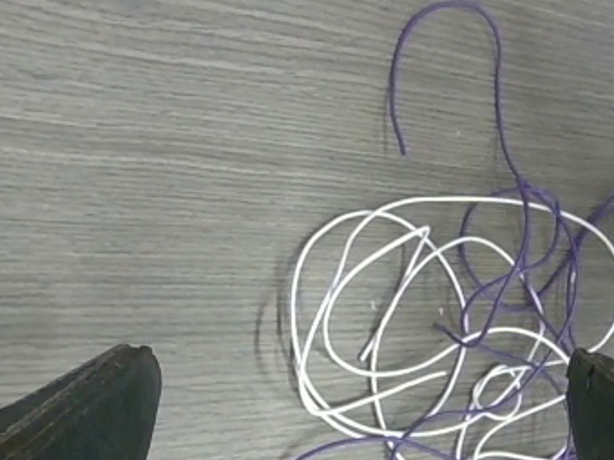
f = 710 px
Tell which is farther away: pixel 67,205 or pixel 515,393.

Pixel 515,393

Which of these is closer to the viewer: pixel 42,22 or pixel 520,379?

Pixel 42,22

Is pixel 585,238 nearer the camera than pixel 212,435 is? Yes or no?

No

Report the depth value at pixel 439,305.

30.5 centimeters

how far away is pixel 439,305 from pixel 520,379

6.1 centimeters

